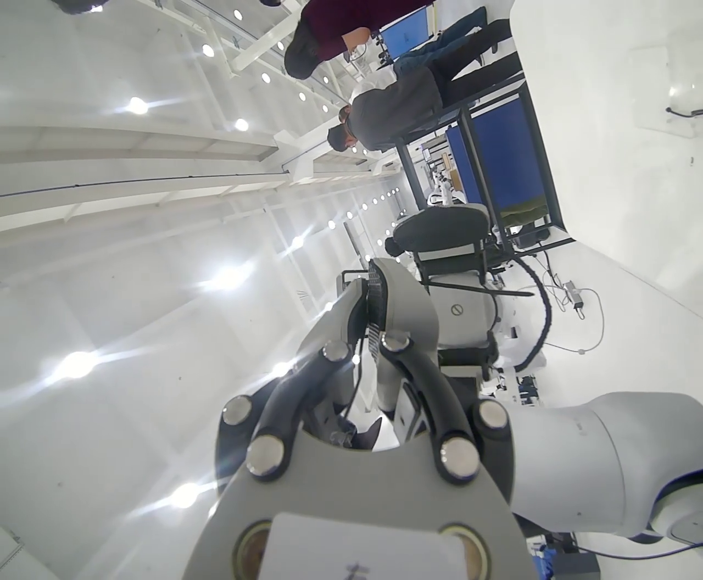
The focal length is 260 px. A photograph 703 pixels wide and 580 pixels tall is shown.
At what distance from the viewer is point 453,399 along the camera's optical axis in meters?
0.07

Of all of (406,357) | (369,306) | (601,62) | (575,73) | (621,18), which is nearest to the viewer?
(406,357)

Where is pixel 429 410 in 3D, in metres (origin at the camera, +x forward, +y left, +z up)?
(0.072, -0.019, -0.035)

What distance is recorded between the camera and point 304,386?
0.08 meters

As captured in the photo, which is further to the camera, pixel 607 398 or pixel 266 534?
pixel 607 398

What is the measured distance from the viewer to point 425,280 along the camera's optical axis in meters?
0.21

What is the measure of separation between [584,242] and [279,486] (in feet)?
2.83

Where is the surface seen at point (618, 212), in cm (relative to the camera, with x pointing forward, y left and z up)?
(48.1, -48.4, 13.0)

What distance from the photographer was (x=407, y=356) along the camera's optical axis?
84 mm

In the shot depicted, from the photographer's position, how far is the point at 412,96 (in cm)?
157.3

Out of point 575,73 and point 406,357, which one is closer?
point 406,357

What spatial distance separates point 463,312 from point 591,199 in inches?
23.40

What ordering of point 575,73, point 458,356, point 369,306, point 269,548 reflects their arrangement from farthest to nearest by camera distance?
point 575,73, point 458,356, point 369,306, point 269,548

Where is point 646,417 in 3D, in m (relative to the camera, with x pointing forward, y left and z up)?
(0.427, -0.494, -0.237)

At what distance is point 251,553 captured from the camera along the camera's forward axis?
0.153ft

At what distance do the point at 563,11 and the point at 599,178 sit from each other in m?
0.30

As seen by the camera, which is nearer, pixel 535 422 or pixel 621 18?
pixel 621 18

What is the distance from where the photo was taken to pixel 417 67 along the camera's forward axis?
1.52m

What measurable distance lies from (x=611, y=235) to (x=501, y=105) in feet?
4.48

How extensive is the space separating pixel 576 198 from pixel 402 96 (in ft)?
4.45

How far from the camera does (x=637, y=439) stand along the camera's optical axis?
40.2 centimetres

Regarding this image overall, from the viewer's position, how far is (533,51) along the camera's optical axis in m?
0.57
